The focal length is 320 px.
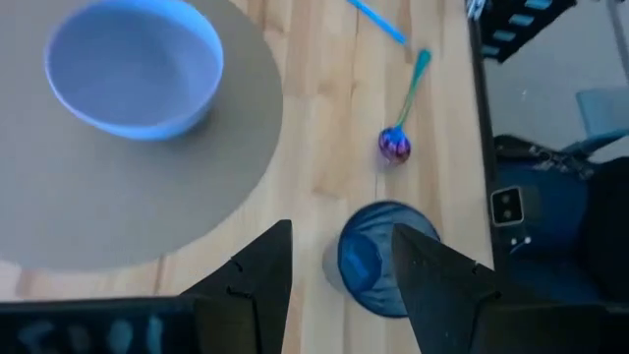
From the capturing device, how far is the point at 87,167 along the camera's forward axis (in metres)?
0.324

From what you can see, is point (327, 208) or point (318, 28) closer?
point (327, 208)

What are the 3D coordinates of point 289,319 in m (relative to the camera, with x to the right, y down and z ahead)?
(-0.028, 0.142, 0.323)

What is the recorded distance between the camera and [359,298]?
23.6 centimetres

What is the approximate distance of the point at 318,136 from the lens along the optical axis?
15.26 inches

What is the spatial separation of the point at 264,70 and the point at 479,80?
0.311 metres

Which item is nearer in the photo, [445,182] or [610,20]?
[445,182]

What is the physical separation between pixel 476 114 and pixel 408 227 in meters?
0.412

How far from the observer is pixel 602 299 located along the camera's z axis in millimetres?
571

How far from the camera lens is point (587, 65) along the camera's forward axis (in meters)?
1.736

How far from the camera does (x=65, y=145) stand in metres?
0.326

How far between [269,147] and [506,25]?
0.566 m

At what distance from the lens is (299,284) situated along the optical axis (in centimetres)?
33.4

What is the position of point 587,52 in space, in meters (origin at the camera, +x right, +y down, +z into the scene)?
(1.512, -0.711, 1.764)

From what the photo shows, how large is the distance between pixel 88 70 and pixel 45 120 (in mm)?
79

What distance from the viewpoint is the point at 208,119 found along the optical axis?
1.197ft

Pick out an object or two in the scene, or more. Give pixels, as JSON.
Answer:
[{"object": "cup", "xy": [382, 270]}]
